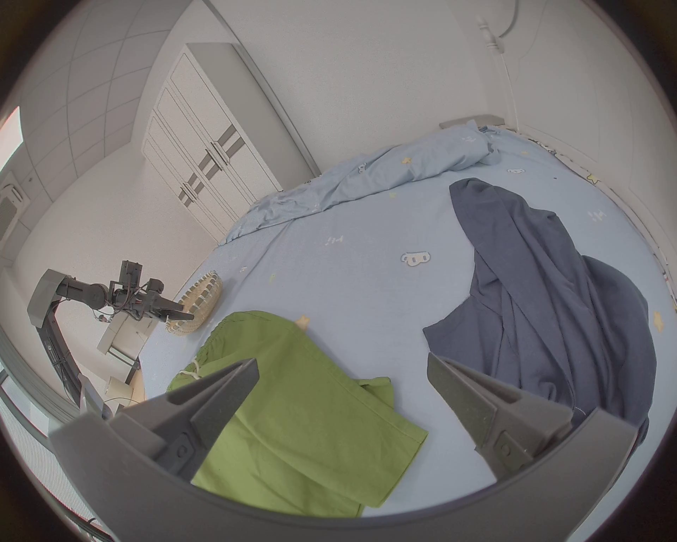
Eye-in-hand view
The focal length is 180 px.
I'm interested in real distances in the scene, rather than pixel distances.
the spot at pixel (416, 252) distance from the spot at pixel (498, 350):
21.2 centimeters
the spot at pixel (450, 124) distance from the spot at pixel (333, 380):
148.9 centimeters
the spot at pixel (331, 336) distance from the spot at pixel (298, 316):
9.5 centimeters
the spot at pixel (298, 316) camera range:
34.5 centimeters
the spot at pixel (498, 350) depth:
14.7 centimeters
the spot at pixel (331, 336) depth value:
27.9 centimeters
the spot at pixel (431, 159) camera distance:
47.0 centimeters
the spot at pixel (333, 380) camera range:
21.1 centimeters
